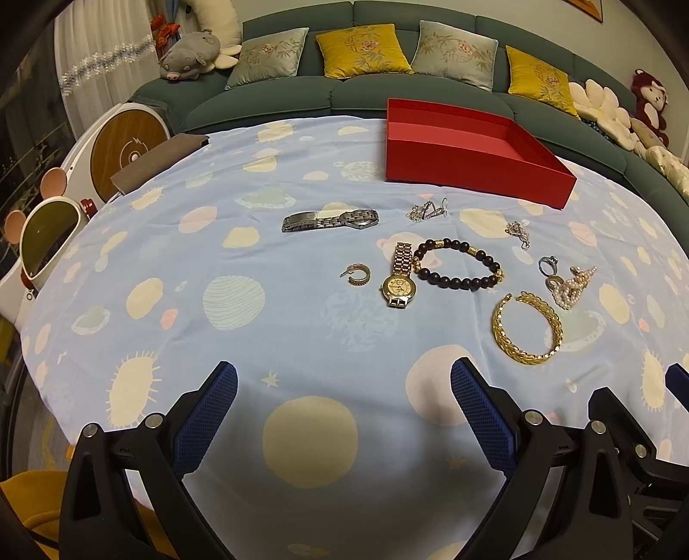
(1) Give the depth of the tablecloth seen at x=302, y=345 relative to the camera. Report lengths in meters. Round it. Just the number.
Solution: 0.16
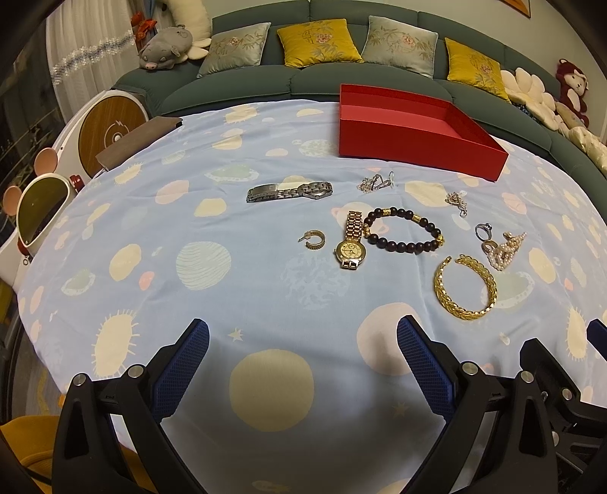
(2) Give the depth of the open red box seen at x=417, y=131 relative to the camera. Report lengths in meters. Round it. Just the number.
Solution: 0.23
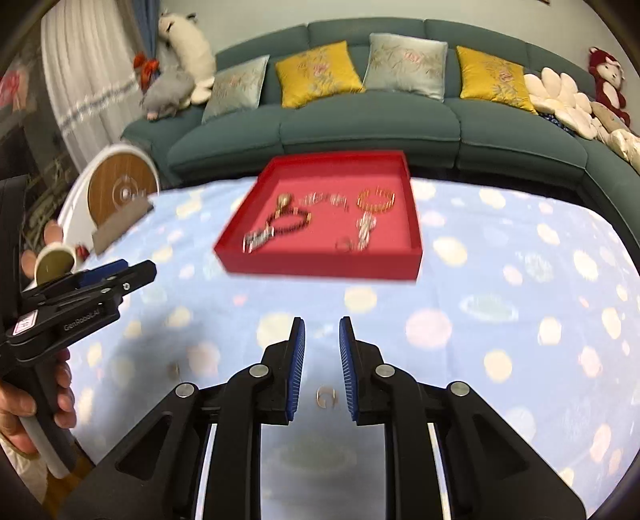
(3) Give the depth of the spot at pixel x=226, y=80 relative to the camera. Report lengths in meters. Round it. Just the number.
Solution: 1.11
